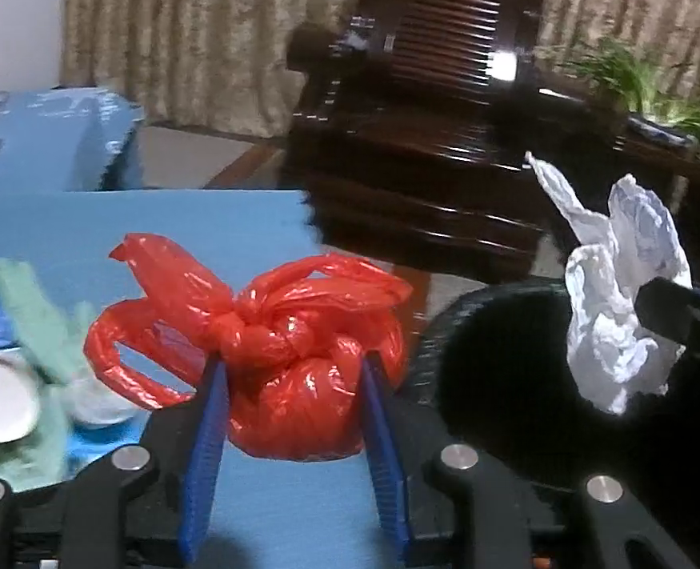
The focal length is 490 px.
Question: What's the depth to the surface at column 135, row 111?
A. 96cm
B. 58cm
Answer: A. 96cm

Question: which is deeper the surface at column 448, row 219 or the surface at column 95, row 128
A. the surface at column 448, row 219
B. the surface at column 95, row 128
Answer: A. the surface at column 448, row 219

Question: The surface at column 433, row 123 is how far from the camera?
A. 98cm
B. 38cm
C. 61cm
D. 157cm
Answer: D. 157cm

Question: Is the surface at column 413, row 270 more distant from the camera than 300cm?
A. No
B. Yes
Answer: A. No

